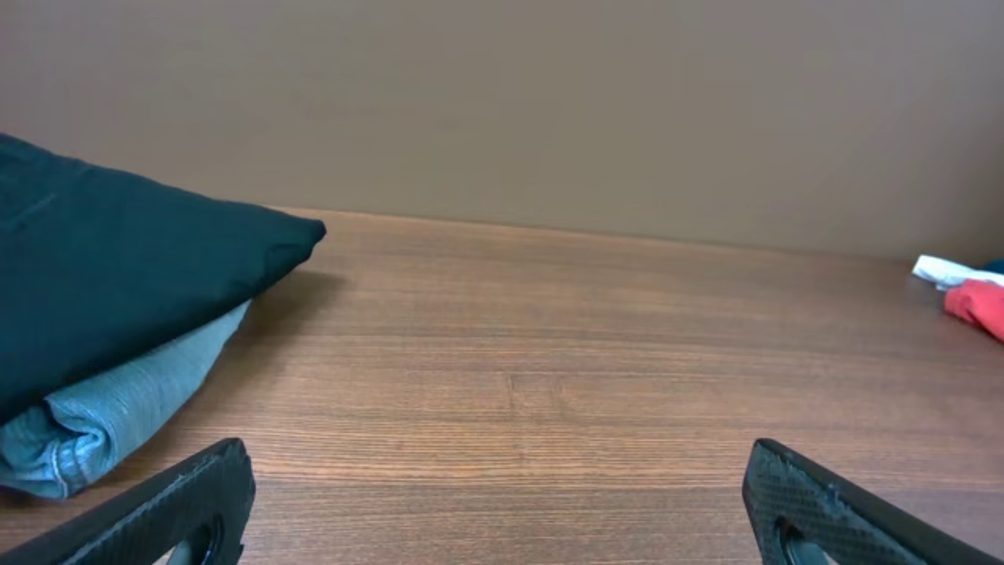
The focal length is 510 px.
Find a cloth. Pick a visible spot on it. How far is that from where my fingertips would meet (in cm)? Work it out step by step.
Where the fingertips would meet: at (497, 464), depth ~ 9.5 cm
Cloth: at (74, 433), depth ~ 24.2 cm
Forward = object depth - fingertip depth = 24.2 - 9.5 = 14.7 cm
Right of the fingertips ~ -20.5 cm
Down from the fingertips ~ 3.8 cm
Straight-line distance = sqrt(forward**2 + right**2 + down**2) = sqrt(14.7**2 + (-20.5)**2 + 3.8**2) = 25.5 cm
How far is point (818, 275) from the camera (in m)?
0.632
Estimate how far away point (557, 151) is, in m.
0.587
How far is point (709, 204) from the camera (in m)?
0.643
